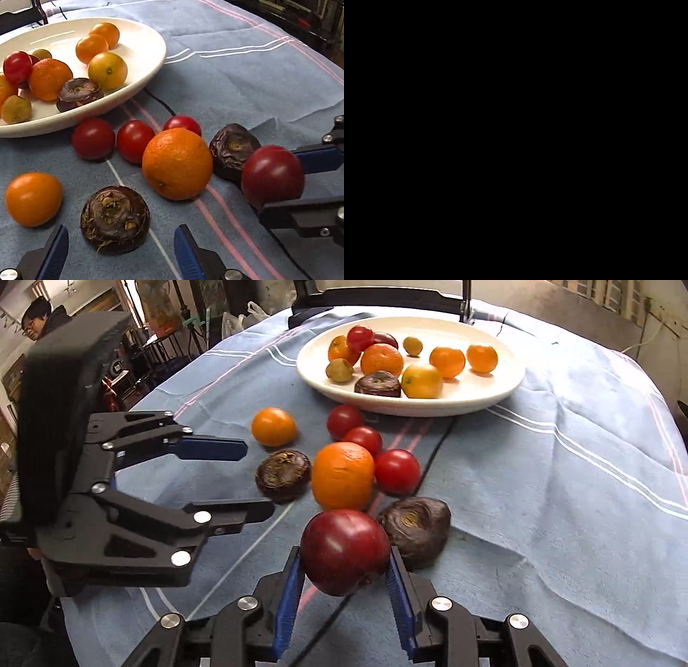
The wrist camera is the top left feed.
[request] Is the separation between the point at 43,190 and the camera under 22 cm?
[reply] Yep.
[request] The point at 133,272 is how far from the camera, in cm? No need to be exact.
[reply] 12 cm.
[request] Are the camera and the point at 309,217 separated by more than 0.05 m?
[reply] Yep.
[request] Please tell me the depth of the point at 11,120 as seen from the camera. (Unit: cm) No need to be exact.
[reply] 17 cm.
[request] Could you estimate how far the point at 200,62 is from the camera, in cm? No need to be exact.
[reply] 29 cm.
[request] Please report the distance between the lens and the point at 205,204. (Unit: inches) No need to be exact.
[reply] 6 in.
